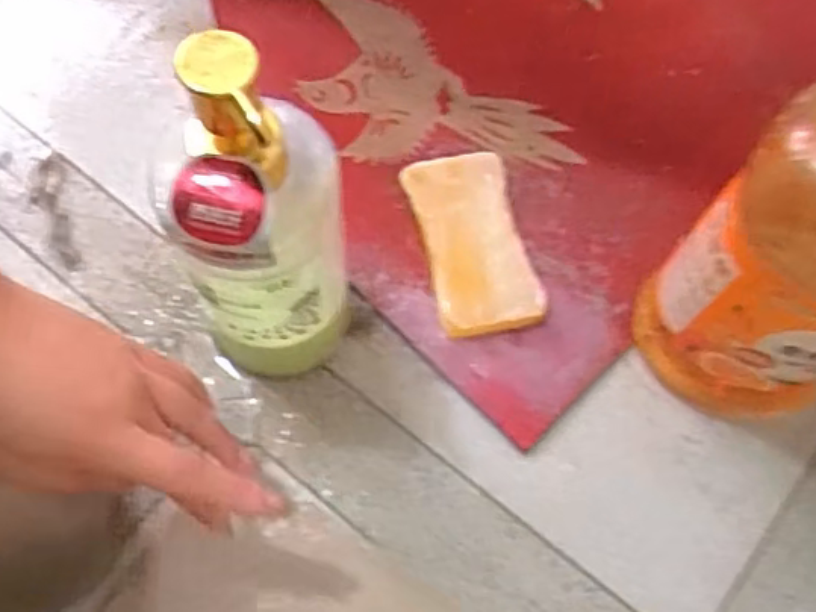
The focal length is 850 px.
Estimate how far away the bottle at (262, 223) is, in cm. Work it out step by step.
Edges: (237, 32), (258, 375)
Actual size: about 14.6 cm
Size in pixels = sqrt((258 - 237)^2 + (375 - 32)^2) = 344 px
Depth = focal length * actual size / size in pixels = 850 * 14.6 / 344 = 36.1 cm
